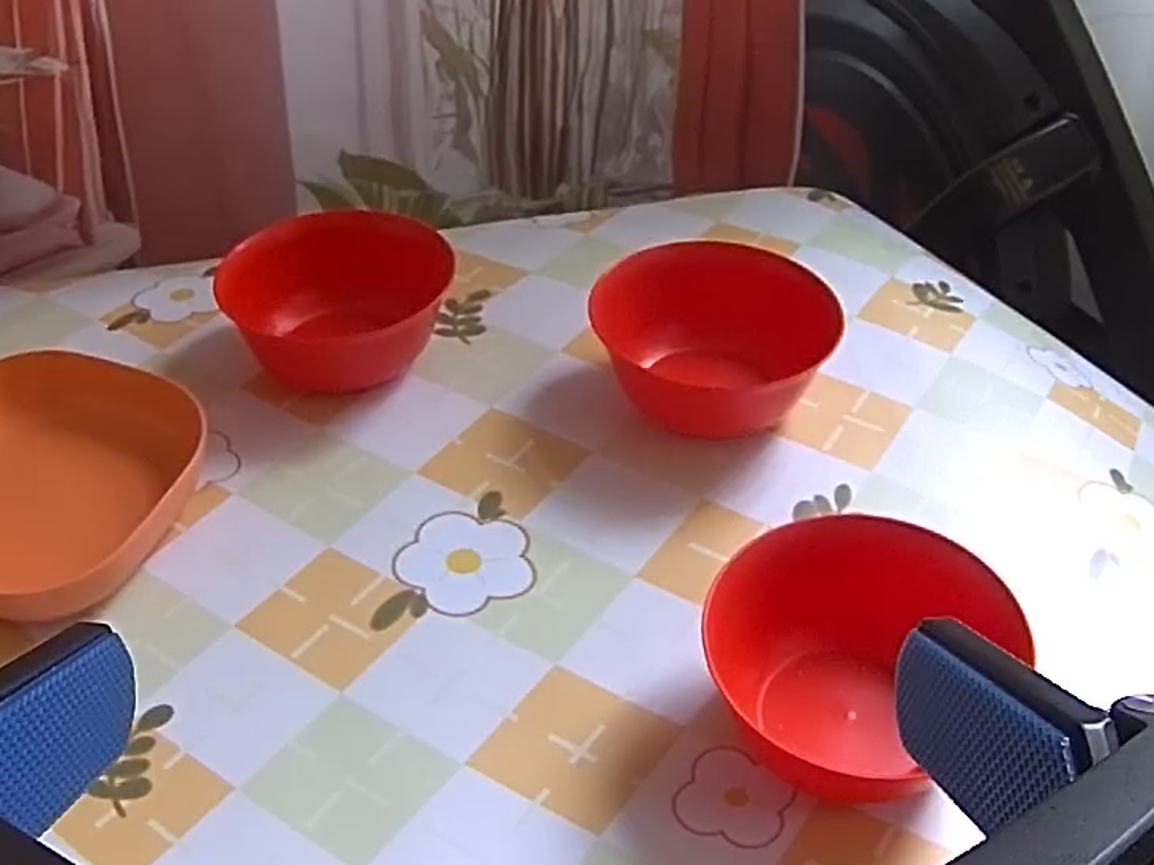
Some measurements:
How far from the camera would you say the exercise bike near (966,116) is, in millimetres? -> 871 mm
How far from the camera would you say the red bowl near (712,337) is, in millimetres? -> 600 mm
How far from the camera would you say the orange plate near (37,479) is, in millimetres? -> 523 mm
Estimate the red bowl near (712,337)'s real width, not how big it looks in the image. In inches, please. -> 4.5 in
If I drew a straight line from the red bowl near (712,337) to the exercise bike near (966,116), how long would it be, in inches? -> 16.3 in
